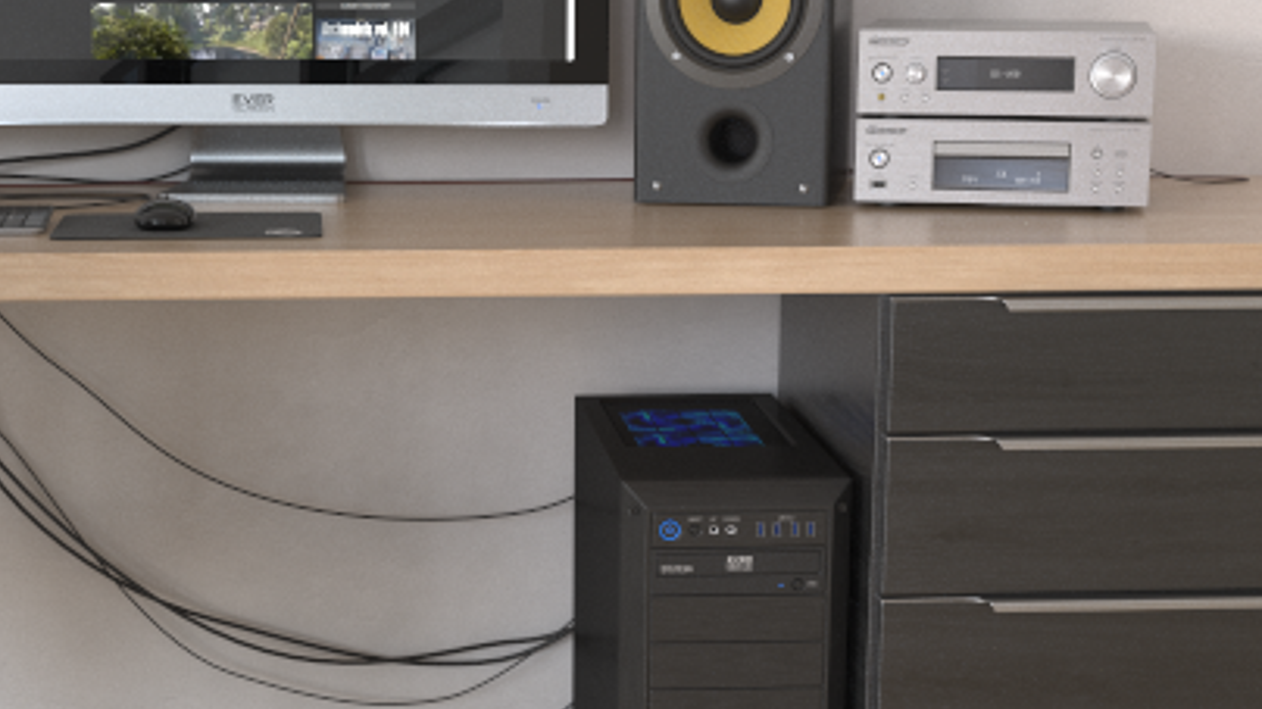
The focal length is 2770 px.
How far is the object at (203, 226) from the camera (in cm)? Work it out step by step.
Opposite edges: (51, 226), (324, 226)
Actual span ≈ 25.9 cm
Span in pixels = 324 - 51 = 273 px
Depth = focal length × actual span / span in pixels = 2770 × 25.9 / 273 = 262.8 cm
